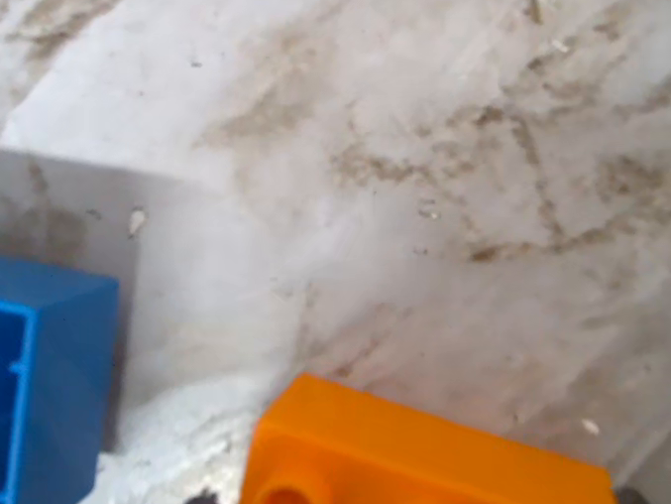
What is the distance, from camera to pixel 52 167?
11.5cm

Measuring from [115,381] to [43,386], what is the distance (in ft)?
0.066

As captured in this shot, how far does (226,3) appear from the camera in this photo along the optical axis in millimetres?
104

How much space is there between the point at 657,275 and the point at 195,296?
0.071 m

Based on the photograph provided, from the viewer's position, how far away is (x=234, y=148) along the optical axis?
0.107 m

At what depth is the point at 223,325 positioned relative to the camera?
0.111 m

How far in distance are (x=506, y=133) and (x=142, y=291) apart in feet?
0.206

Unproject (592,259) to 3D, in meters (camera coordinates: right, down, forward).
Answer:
(0.038, 0.001, 0.094)

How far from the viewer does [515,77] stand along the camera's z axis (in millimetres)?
94

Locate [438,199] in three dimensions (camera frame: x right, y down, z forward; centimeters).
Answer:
(1.6, -0.8, 9.9)

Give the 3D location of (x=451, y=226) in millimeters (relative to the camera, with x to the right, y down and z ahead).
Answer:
(18, -4, 99)

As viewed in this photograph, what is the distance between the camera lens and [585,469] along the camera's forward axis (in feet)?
0.316

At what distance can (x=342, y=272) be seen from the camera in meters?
0.105

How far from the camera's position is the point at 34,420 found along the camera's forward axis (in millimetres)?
97

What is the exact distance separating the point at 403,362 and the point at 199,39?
0.057 m

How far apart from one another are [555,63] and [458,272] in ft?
0.106

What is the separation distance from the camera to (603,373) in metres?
0.096

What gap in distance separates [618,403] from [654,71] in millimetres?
45
